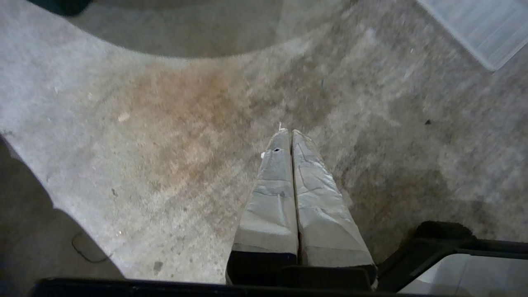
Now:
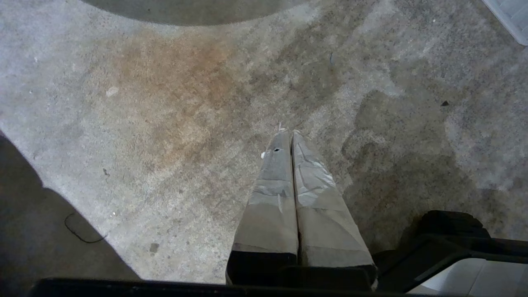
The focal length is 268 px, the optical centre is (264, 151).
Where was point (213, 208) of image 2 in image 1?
[216, 225]
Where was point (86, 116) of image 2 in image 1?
[98, 140]
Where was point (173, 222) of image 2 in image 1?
[177, 240]
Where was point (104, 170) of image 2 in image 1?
[113, 190]
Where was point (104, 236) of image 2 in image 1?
[110, 255]
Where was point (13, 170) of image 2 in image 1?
[26, 192]
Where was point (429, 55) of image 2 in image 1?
[410, 80]
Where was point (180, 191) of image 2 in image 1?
[185, 209]
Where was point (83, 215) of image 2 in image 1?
[90, 235]
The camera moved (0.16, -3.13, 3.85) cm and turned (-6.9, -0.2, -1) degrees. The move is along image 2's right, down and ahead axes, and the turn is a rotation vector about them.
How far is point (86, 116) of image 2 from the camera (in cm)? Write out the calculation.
Same point in image 1: (98, 140)
Lens distortion: small
Corrected for the turn = (98, 140) rotated by (6.9, 0.2, 1) degrees = (98, 104)
Parallax in x = 98 - 86 = 12 px
Pixels from centre = 98 - 264 = -166 px
Depth = (focal length · move right - pixels from centre · move ahead) / parallax = (268 · 0.16 - (-166) · 3.85) / 12 = (42.88 - (-639.1)) / 12 = 681.98 / 12 = 56.8 cm
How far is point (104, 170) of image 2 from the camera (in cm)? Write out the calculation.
Same point in image 1: (113, 190)
Lens distortion: small
Corrected for the turn = (113, 190) rotated by (6.9, 0.2, 1) degrees = (115, 155)
Parallax in y = 155 - 170 = -15 px
Pixels from centre = 155 - 151 = 4 px
Depth = (focal length · move down - pixels from centre · move ahead) / parallax = (268 · (-3.13) - 4 · 3.85) / (-15) = (-838.84 - 15.4) / (-15) = -854.24 / (-15) = 56.9 cm
